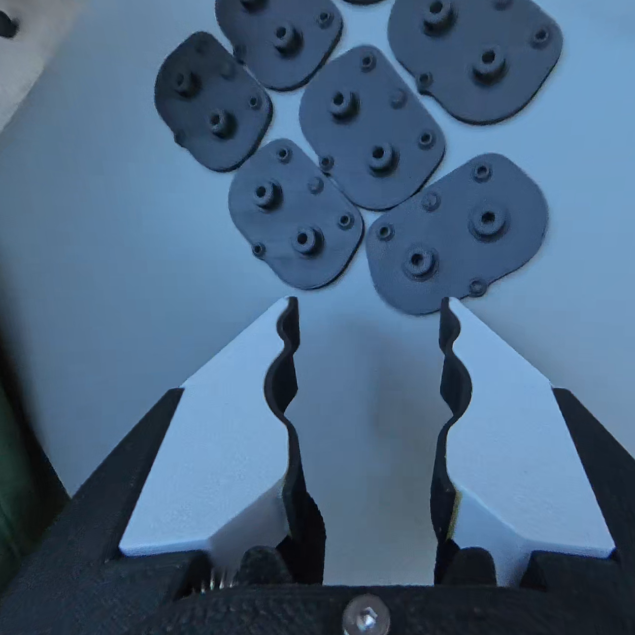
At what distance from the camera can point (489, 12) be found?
0.511ft

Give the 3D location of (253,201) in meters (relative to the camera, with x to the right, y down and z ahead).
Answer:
(-0.027, -0.051, 0.193)

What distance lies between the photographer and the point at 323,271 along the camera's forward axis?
0.181m

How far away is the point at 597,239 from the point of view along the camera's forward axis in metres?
0.137

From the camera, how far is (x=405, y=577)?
16.1 centimetres

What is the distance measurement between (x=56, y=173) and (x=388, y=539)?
0.264 meters

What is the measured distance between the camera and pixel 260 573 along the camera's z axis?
0.058m

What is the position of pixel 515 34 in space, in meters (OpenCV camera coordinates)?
(0.076, -0.106, 0.151)

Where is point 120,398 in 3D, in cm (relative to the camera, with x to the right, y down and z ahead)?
(-10.1, 4.4, 23.1)

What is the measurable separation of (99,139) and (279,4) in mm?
120

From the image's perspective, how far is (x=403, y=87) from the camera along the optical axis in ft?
0.556

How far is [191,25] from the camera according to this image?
223 millimetres

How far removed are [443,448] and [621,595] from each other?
0.033 m

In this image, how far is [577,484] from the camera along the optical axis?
0.210 ft

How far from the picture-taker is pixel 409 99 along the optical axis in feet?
0.552
